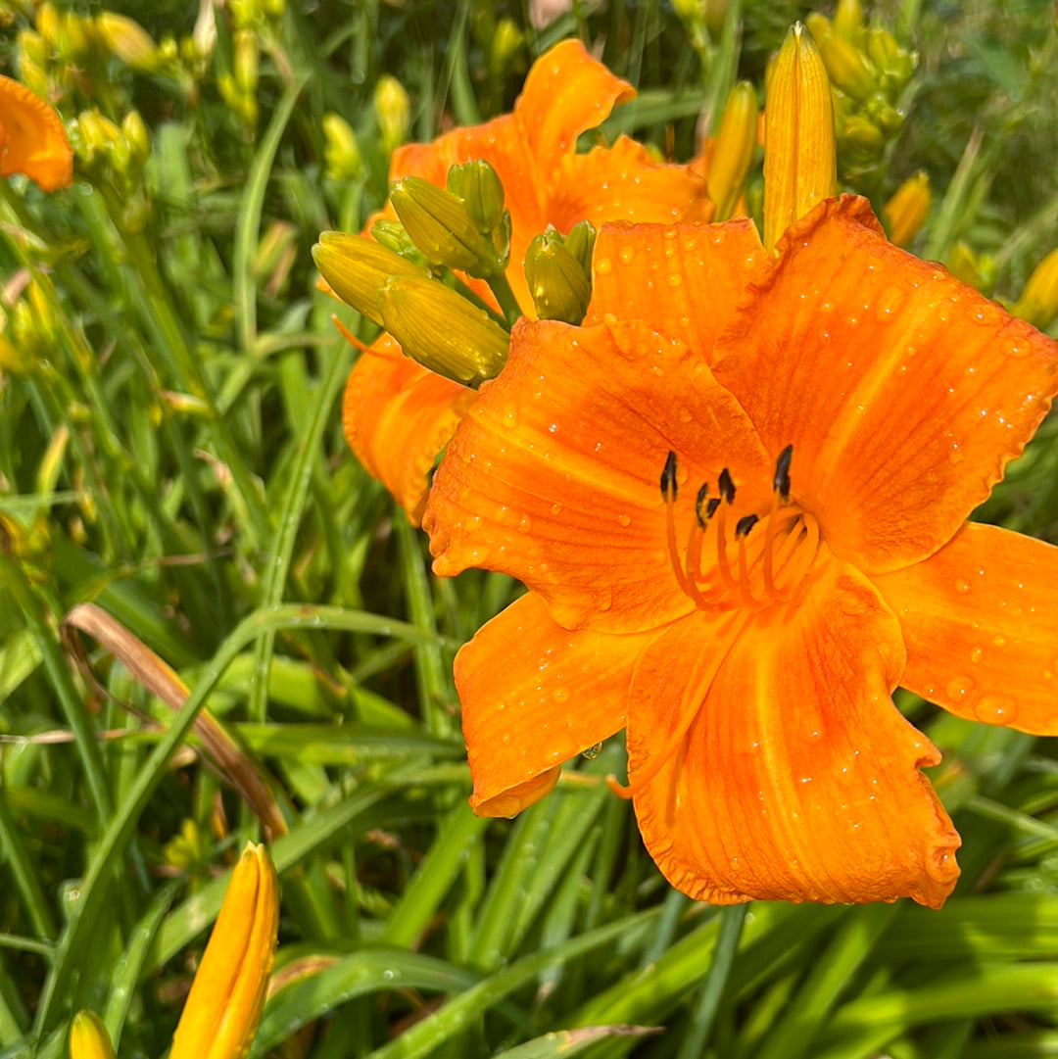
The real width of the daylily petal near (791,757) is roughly 0.051 meters.
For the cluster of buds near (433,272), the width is 0.047 meters.
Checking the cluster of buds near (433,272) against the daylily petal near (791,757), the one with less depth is the daylily petal.
